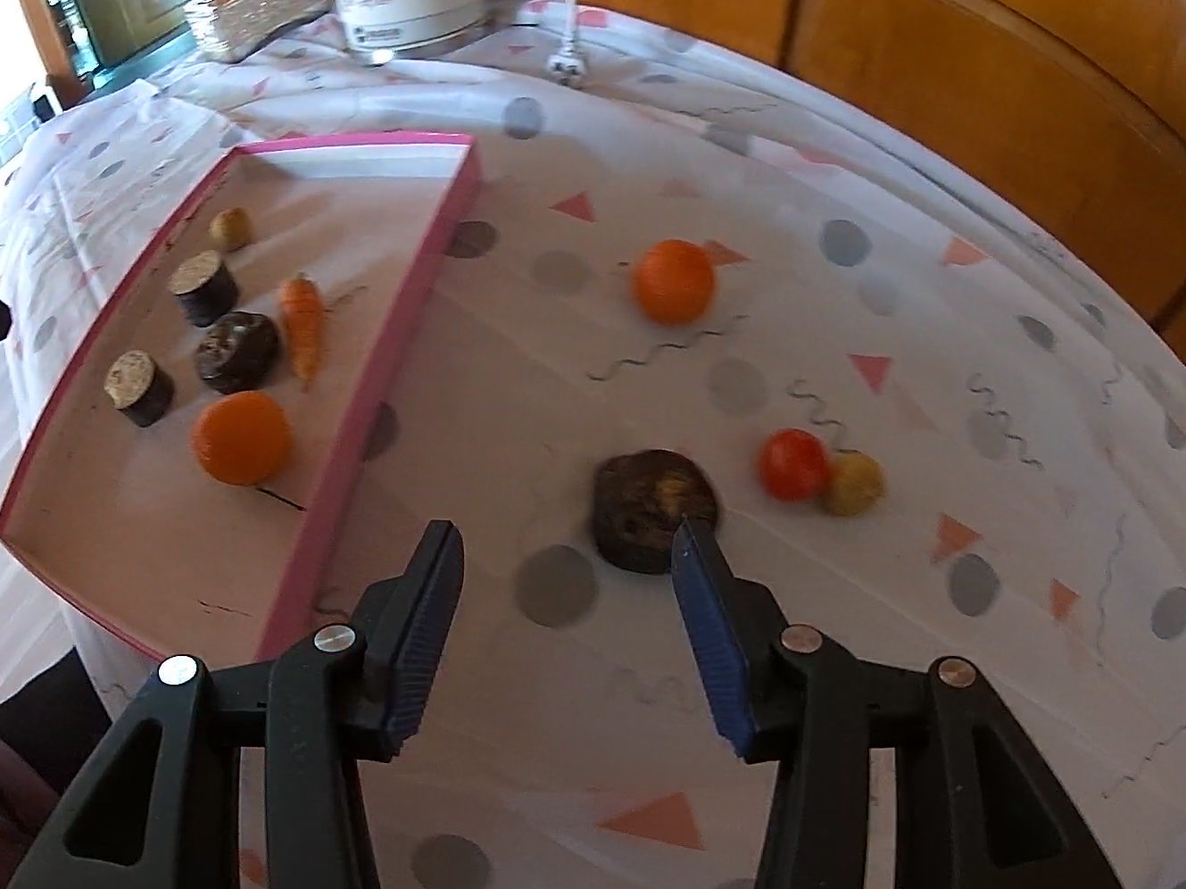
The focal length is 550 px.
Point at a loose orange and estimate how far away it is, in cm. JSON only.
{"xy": [673, 282], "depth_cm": 23.5}
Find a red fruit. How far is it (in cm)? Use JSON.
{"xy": [795, 465], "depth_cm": 20.1}
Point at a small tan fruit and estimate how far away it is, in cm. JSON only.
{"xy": [853, 485], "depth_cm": 19.5}
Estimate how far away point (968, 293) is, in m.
0.259
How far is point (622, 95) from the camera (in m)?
0.383
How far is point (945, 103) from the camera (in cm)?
29.6
